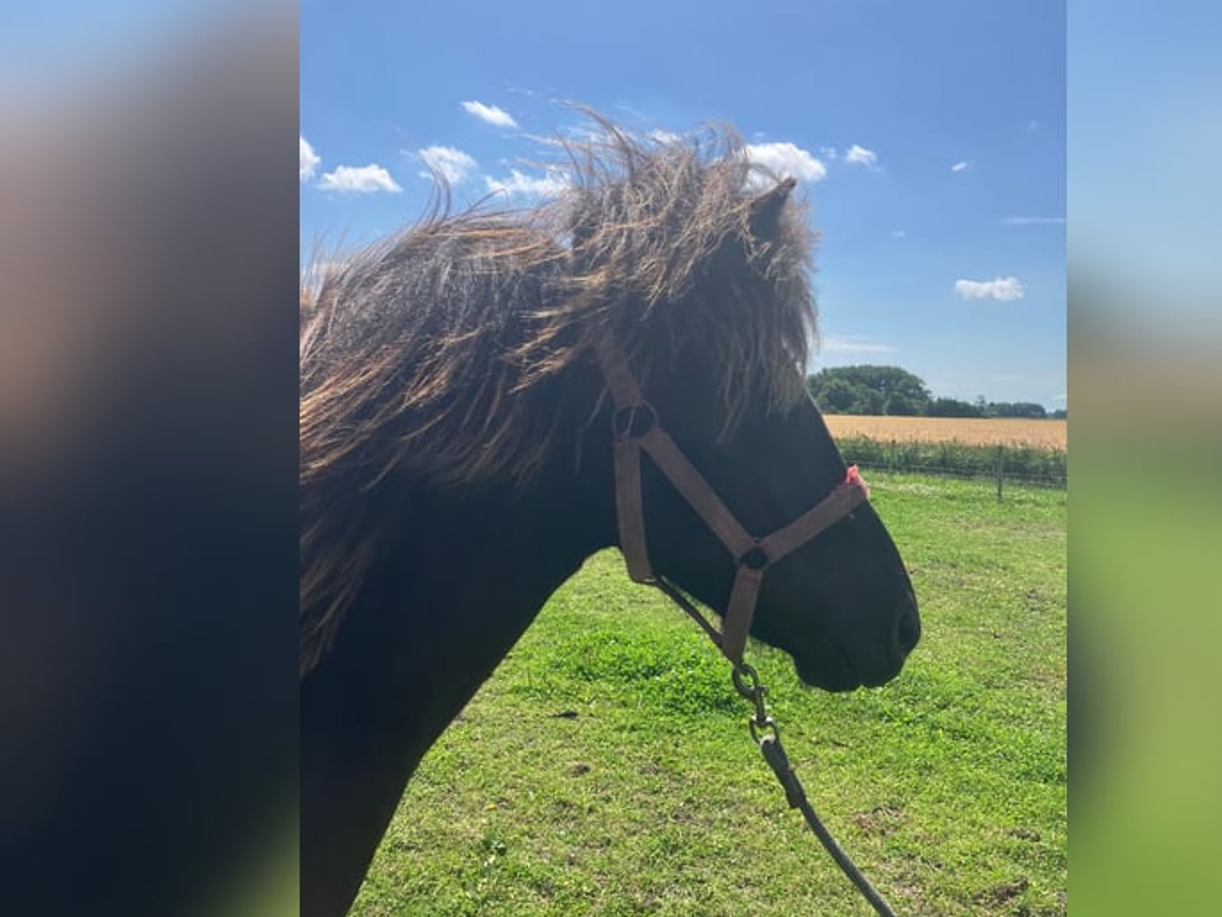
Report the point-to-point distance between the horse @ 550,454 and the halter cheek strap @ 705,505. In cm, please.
17.4
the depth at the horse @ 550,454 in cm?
93.2
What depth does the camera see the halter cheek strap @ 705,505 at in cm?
96.0
